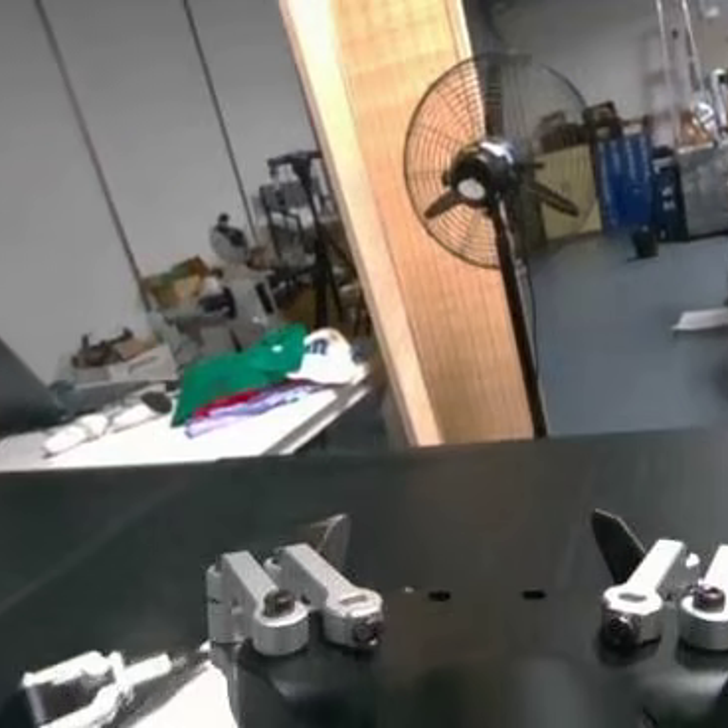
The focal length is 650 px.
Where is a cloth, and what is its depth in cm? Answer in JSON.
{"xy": [224, 374], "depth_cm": 125.7}
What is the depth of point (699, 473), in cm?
60.2
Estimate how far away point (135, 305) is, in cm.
420.2
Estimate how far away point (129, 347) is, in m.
3.471
